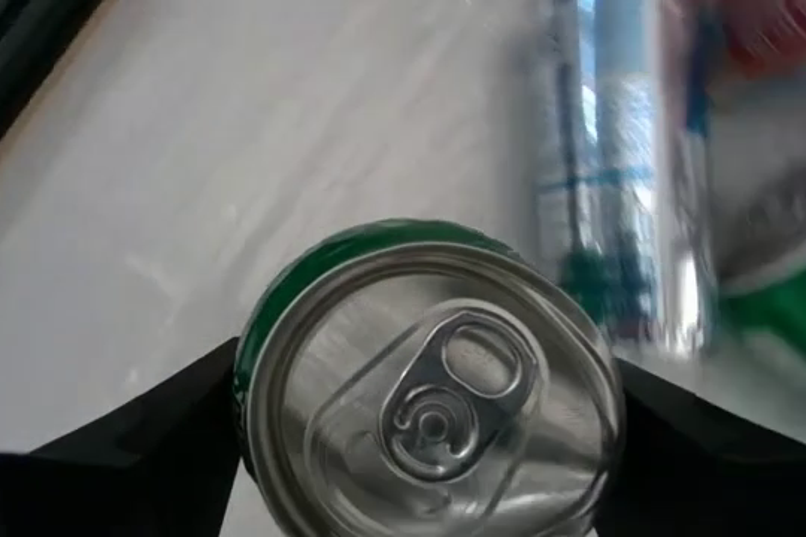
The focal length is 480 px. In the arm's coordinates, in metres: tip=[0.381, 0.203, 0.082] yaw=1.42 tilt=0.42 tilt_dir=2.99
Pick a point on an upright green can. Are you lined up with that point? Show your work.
Upright green can: pixel (430, 403)
Where the gripper would land: (389, 357)
Gap right in the picture ≈ 0.003 m
Gap up in the picture ≈ -0.004 m
Picture right, in the arm's axes = (cos(yaw), sin(yaw)) = (cos(1.42), sin(1.42)) = (0.150, 0.989)
Picture up, in the arm's axes = (-sin(yaw), cos(yaw)) = (-0.989, 0.150)
Move = gap right × picture right + gap up × picture up = 0.003 × (0.150, 0.989) + (-0.004) × (-0.989, 0.150) = (0.004, 0.002) m
New position = tip + move = (0.381, 0.203) + (0.004, 0.002) = (0.385, 0.205) m
Distance to move = √(0.004² + 0.002²) = 0.004 m
Lined up (within 0.02 m)? 0.004 < 0.02, so yes
